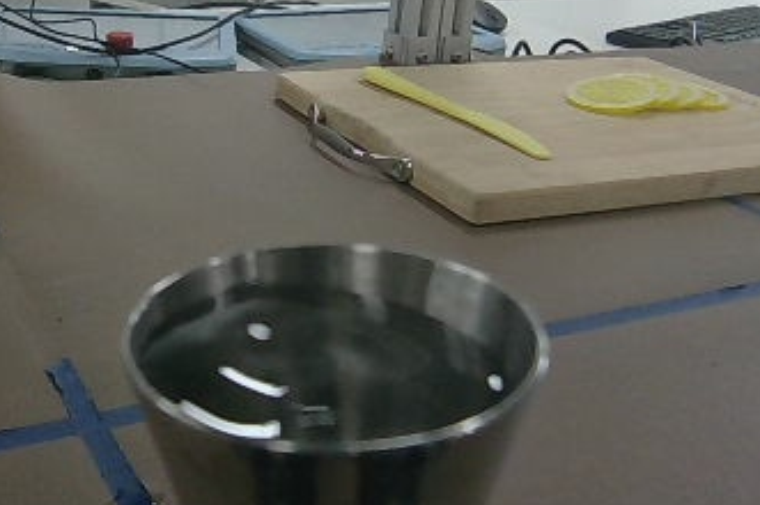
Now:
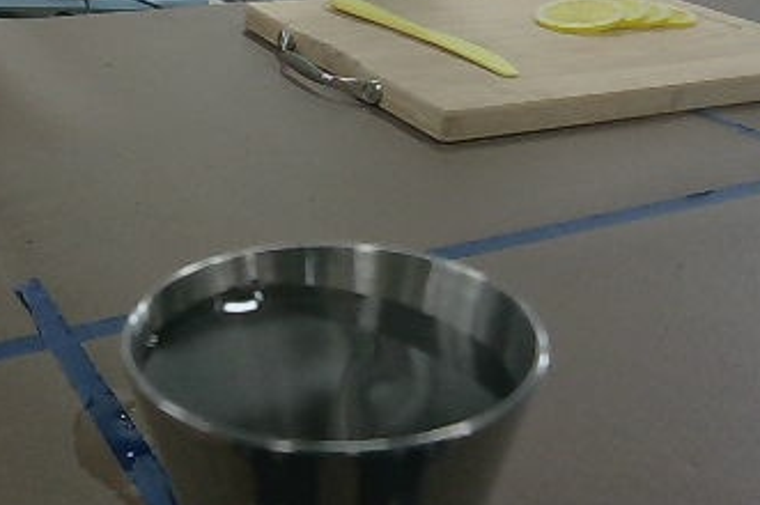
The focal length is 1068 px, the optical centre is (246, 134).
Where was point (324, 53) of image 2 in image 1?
[356, 128]
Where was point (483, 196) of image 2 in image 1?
[514, 283]
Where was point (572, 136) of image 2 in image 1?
[604, 222]
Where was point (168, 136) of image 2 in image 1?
[199, 210]
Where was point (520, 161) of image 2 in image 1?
[551, 247]
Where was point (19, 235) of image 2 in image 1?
[50, 312]
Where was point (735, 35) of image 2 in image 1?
out of view
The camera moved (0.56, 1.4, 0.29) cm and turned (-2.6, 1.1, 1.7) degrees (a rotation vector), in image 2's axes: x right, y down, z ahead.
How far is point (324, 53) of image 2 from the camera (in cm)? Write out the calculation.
In image 1: (356, 128)
Lens distortion: small
Without the rotation = (356, 128) rotated by (2.6, -1.1, -1.7) degrees = (335, 77)
Parallax in y = 77 − 53 = 24 px
Pixels from centre = 77 − 134 = -57 px
Depth = (focal length × move down − pixels from centre × move ahead) ÷ parallax = (1068 × 1.4 − (-57) × 0.29) ÷ 24 = (1495.2 − (-16.53)) ÷ 24 = 1511.73 ÷ 24 = 63.0 cm
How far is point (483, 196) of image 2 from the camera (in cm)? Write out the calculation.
In image 1: (514, 283)
Lens distortion: small
Without the rotation = (514, 283) rotated by (2.6, -1.1, -1.7) degrees = (495, 226)
Parallax in y = 226 − 196 = 30 px
Pixels from centre = 226 − 134 = 92 px
Depth = (focal length × move down − pixels from centre × move ahead) ÷ parallax = (1068 × 1.4 − 92 × 0.29) ÷ 30 = (1495.2 − 26.68) ÷ 30 = 1468.52 ÷ 30 = 49.0 cm
